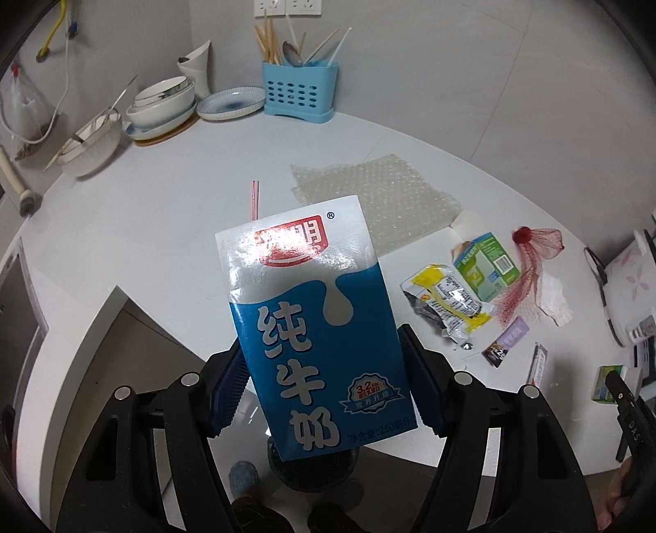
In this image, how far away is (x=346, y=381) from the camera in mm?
91

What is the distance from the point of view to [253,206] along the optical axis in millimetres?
335

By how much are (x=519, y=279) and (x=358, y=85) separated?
1.577 feet

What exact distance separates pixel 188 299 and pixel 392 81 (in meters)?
0.527

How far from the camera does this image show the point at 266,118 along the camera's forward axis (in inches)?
19.00

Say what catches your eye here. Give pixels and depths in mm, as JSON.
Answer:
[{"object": "milk carton", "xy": [314, 328], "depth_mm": 95}]

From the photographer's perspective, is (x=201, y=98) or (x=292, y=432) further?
(x=201, y=98)

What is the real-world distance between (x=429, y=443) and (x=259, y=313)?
0.784ft

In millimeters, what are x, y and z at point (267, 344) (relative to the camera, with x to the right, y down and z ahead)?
(-22, 29, 93)

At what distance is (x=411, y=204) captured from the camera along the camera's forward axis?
36.1 cm

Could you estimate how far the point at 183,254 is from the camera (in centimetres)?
29.4

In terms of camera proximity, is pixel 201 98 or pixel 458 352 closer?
pixel 458 352

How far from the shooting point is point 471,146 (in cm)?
42.4

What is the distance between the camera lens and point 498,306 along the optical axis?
10.71 inches

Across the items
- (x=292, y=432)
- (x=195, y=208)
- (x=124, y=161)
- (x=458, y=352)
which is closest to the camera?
(x=292, y=432)

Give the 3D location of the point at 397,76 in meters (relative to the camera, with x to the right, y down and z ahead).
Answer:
(0.143, -0.387, 0.379)

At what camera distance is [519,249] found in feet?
1.140

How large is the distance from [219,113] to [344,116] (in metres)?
0.282
